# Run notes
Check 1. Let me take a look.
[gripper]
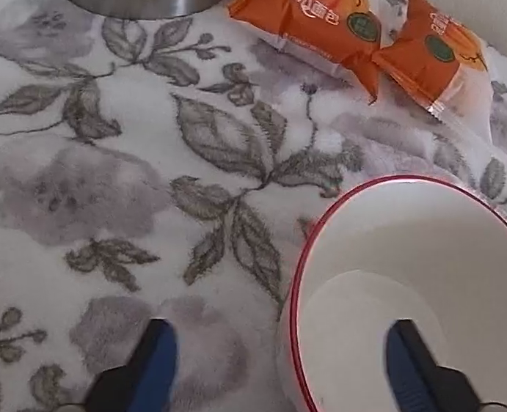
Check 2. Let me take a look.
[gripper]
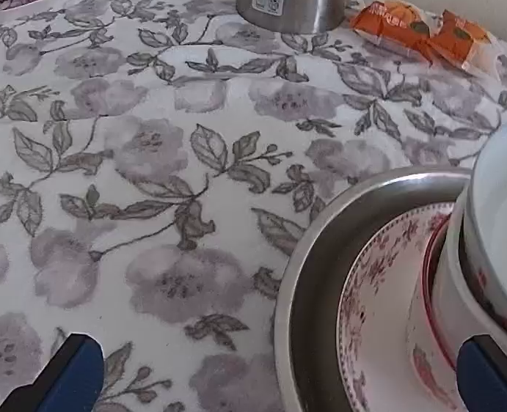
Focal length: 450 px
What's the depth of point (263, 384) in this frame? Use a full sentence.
From the look of it, point (263, 384) is 24.4 cm from the camera.

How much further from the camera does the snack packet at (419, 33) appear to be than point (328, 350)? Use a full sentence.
The snack packet at (419, 33) is farther from the camera than point (328, 350) by 23.0 cm.

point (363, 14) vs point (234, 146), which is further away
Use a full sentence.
Of point (363, 14) and point (234, 146), the camera is farther from point (363, 14).

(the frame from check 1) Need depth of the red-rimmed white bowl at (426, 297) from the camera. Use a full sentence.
The photo places the red-rimmed white bowl at (426, 297) at a depth of 20.0 cm.

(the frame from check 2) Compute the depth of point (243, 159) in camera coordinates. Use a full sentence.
The distance between the lens and point (243, 159) is 34.7 cm.

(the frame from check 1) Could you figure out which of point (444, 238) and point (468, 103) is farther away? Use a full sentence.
Comparing how far point (444, 238) and point (468, 103) are from the camera, the farther is point (468, 103).

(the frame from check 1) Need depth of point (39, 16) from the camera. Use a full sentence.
Relative to the camera, point (39, 16) sits at a depth of 23.1 cm.

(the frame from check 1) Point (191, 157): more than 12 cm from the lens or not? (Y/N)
Y

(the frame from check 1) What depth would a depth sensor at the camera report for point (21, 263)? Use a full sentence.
The range from the camera to point (21, 263) is 16.8 cm.

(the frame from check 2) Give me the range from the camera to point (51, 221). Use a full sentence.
Point (51, 221) sits 30.2 cm from the camera.

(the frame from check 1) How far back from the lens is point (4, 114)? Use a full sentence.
Looking through the camera, point (4, 114) is about 19.3 cm away.

